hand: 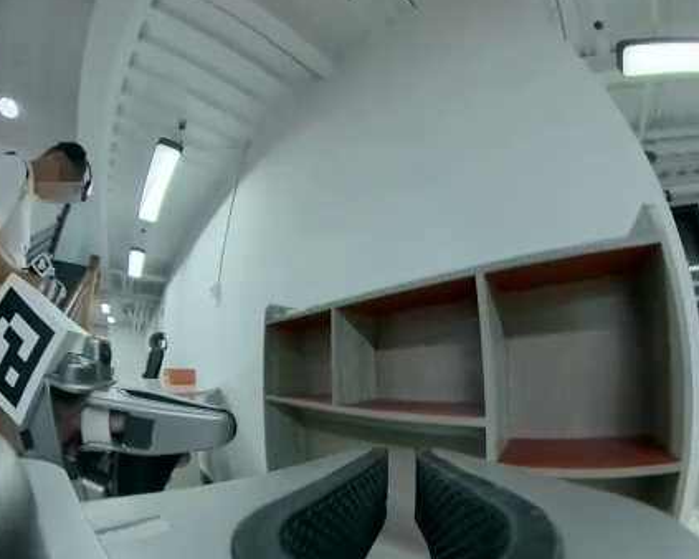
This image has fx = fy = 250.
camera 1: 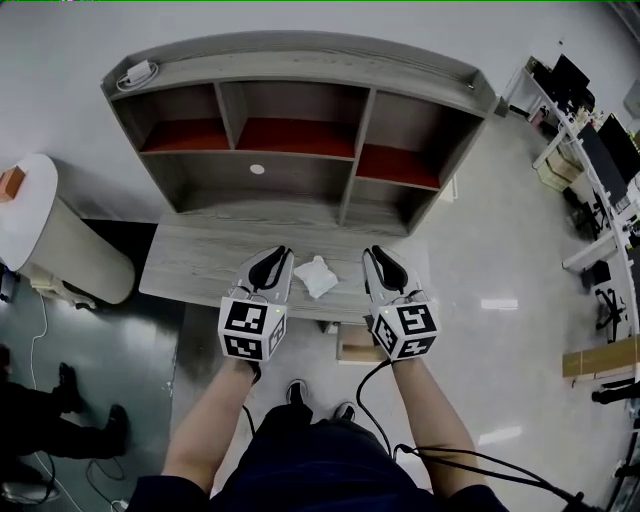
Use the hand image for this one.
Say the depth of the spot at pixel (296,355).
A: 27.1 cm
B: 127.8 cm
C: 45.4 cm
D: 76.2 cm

D

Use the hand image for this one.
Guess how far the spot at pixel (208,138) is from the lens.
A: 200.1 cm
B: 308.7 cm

A

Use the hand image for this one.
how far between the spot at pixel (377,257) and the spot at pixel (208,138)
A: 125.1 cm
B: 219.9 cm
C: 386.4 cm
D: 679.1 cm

B

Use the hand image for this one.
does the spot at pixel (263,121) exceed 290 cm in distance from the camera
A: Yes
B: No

B

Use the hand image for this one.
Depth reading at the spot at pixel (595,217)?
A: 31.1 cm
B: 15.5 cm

A

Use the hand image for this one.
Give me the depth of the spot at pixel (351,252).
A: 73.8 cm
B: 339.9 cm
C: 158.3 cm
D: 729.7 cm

A

